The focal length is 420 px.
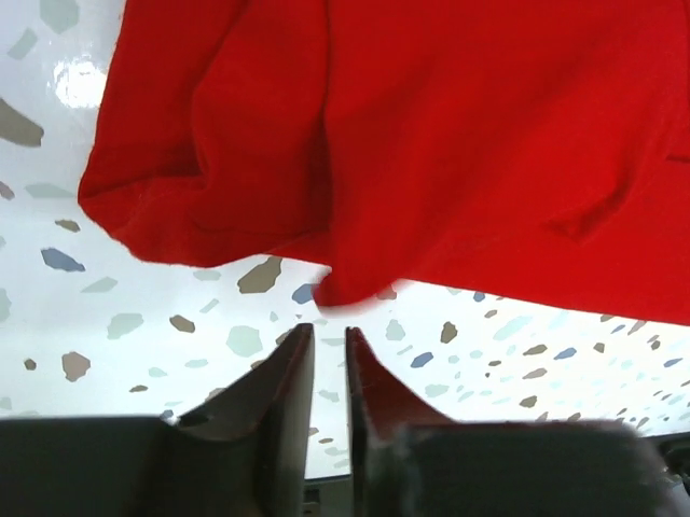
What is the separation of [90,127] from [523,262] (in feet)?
0.681

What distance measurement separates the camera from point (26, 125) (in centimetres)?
13.6

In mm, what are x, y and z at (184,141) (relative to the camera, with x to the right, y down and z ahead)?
(-58, -42, 145)

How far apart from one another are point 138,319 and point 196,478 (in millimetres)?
173

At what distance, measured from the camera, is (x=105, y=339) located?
0.643 feet

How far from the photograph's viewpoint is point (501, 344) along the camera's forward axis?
280 mm

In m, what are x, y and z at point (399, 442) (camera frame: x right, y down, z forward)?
(0.004, 0.015, 0.034)

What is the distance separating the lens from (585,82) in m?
0.171

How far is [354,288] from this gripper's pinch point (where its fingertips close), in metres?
0.061

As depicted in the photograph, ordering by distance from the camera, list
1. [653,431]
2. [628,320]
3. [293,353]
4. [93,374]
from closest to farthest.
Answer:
[293,353], [93,374], [628,320], [653,431]

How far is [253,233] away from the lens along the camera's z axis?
16.1 cm

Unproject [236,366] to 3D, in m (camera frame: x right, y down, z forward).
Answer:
(-0.063, 0.057, 0.229)

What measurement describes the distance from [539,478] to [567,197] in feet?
0.660

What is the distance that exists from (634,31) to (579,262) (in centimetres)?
12.2

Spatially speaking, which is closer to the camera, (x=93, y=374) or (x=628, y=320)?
(x=93, y=374)

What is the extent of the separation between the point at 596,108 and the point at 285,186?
0.138 metres

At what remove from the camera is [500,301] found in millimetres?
252

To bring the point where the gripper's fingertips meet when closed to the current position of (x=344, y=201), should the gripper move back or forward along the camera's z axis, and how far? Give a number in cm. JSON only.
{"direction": "forward", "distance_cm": 2.6}

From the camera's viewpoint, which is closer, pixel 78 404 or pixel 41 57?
pixel 41 57

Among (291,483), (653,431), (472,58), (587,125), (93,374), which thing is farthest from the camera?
(653,431)

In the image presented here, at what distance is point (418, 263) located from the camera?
0.680ft

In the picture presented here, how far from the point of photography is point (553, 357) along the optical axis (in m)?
0.307

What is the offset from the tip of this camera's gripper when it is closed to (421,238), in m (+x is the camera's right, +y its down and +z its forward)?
(0.040, -0.035, 0.048)

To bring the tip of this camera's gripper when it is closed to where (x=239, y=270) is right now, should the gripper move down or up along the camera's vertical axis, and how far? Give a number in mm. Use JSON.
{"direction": "up", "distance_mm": 20}

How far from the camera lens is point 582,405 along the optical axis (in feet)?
1.216

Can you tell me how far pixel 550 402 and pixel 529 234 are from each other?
0.202 m

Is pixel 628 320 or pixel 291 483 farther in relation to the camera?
pixel 628 320
